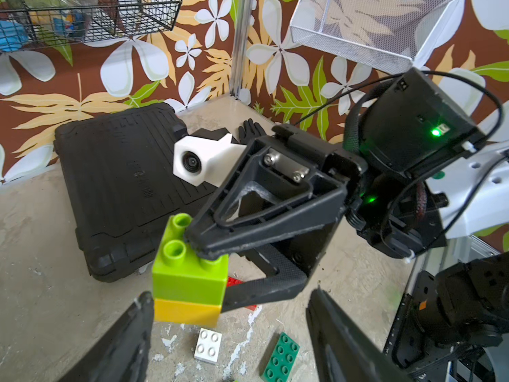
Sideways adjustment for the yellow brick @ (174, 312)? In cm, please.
Probably 2.9 centimeters left.

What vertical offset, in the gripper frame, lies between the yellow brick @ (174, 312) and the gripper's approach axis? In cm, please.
The yellow brick @ (174, 312) is 1.3 centimeters down.

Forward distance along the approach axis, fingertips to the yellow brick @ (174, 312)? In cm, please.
Approximately 0.5 centimeters.

